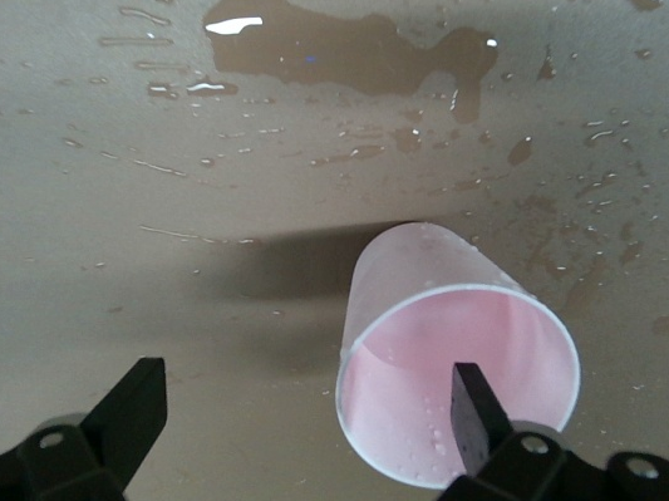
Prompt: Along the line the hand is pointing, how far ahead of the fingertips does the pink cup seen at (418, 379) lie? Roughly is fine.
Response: 4 cm ahead.

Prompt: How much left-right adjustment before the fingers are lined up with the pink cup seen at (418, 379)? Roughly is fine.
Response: 4 cm right, more or less.

